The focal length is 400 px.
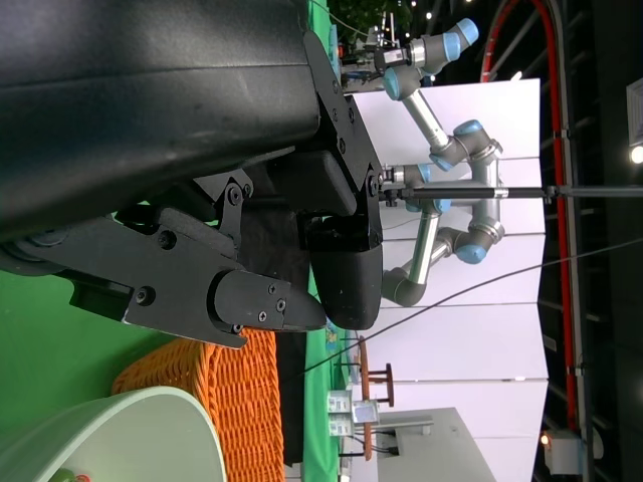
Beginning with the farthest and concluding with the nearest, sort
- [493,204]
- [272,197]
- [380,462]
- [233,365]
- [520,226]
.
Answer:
1. [520,226]
2. [493,204]
3. [380,462]
4. [272,197]
5. [233,365]

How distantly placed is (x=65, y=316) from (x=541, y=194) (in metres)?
0.891

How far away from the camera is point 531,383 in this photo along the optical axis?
2070 millimetres

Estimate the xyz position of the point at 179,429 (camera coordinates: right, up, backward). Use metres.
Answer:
(-0.081, -0.103, -0.214)

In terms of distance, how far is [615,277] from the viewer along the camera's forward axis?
146.23 inches

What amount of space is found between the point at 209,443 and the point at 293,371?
68.8 centimetres

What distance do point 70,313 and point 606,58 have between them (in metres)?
4.720

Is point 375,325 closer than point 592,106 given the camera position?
Yes

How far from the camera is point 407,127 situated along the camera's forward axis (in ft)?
6.816

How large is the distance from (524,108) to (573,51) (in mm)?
3124

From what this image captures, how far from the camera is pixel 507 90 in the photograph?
203.6 cm

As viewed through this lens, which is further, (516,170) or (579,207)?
(579,207)

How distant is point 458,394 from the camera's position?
211.2cm

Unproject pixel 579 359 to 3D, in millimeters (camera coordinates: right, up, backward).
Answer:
(2749, -1286, -4234)

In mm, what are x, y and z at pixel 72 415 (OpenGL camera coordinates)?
(-90, -61, -138)

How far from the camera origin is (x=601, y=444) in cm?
415.7

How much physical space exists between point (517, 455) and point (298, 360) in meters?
1.936

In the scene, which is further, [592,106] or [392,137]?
[592,106]

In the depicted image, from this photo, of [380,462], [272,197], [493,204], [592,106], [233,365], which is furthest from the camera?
[592,106]

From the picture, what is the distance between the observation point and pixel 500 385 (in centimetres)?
208.3

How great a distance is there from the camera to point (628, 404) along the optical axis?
3570mm

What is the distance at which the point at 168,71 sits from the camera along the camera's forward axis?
0.063 metres

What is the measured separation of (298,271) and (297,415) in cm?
33.1
